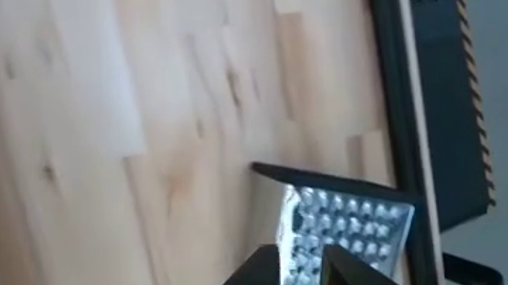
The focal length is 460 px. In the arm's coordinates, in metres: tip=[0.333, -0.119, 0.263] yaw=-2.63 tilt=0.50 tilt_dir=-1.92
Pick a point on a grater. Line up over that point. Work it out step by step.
Grater: pixel (305, 284)
Where the gripper would land: (139, 196)
Error right in the picture ≈ 0.115 m
Error up in the picture ≈ -0.066 m
Picture right, in the arm's axes = (cos(yaw), sin(yaw)) = (cos(-2.63), sin(-2.63)) = (-0.872, -0.490)
Picture up, in the arm's axes = (-sin(yaw), cos(yaw)) = (0.490, -0.872)
Move = error right × picture right + error up × picture up = 0.115 × (-0.872, -0.490) + (-0.066) × (0.490, -0.872) = (-0.133, 0.001) m
Goal = tip + move = (0.333, -0.119) + (-0.133, 0.001) = (0.200, -0.118) m
Distance to move = √((-0.133)² + 0.001²) = 0.133 m
Lined up before moving (within 0.02 m)? 0.133 ≥ 0.02, so no
